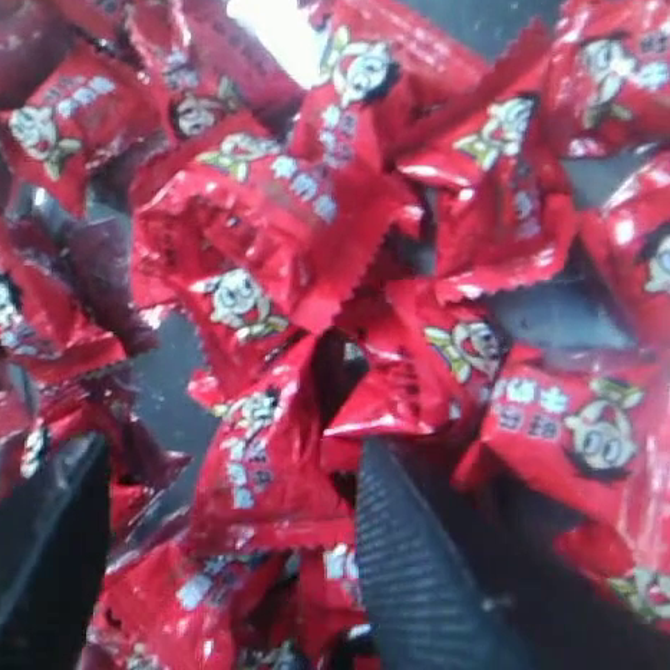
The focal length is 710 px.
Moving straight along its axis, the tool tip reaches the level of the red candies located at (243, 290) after 2.1 centimeters.
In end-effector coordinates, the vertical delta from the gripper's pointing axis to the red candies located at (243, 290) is 2.7 centimeters up.
